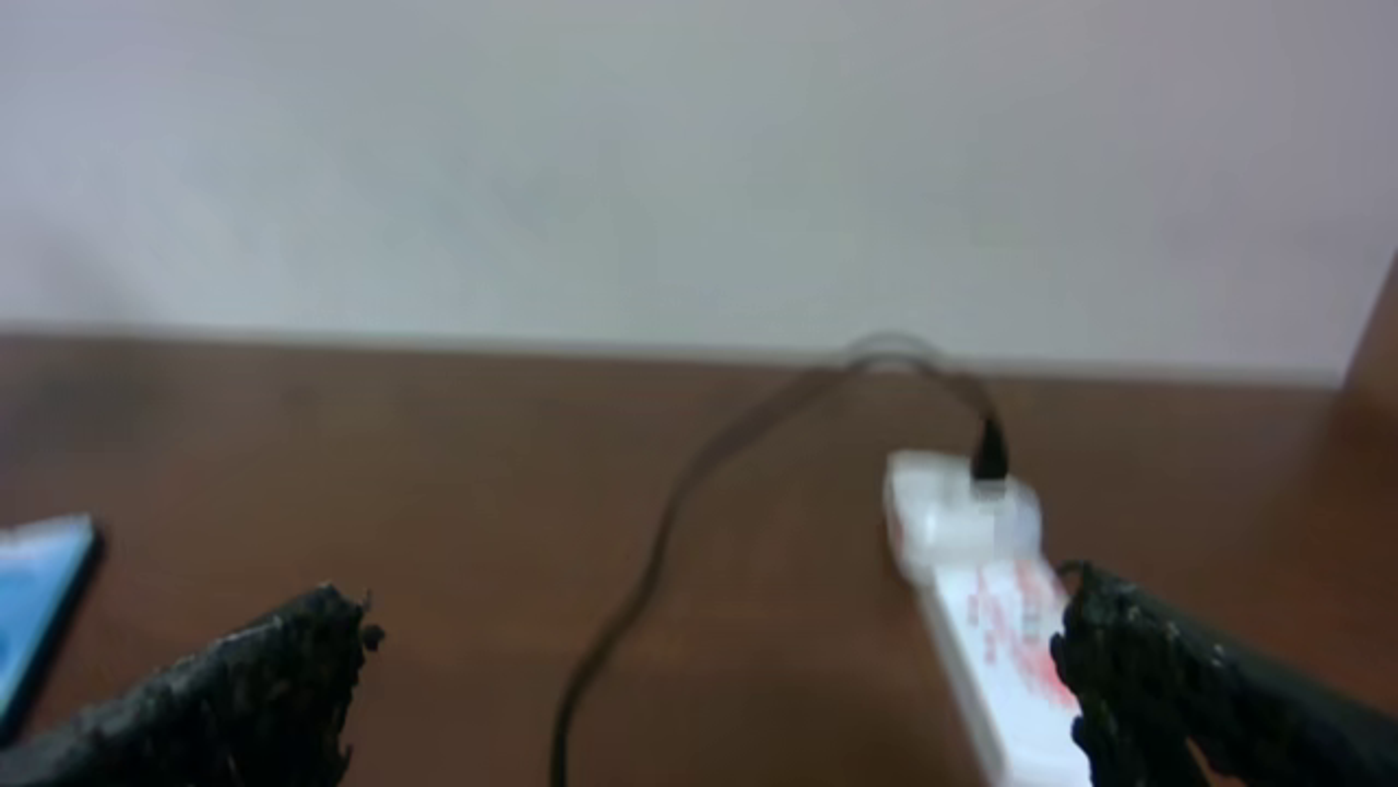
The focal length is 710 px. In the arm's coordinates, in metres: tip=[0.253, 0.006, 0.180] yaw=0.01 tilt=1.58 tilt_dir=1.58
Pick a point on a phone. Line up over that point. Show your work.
Phone: at (46, 547)
Going straight down, the gripper lands: below the picture
Error right in the picture ≈ -0.341 m
Error up in the picture ≈ 0.231 m
Picture right, in the arm's axes = (cos(yaw), sin(yaw)) = (cos(0.01), sin(0.01)) = (1.000, 0.010)
Picture up, in the arm's axes = (-sin(yaw), cos(yaw)) = (-0.010, 1.000)
Move = error right × picture right + error up × picture up = -0.341 × (1.000, 0.010) + 0.231 × (-0.010, 1.000) = (-0.343, 0.228) m
Target = tip + move = (0.253, 0.006) + (-0.343, 0.228) = (-0.090, 0.234) m
Length of the move = √((-0.343)² + 0.228²) = 0.412 m
Lined up to begin with (within 0.02 m)? 0.412 ≥ 0.02, so no
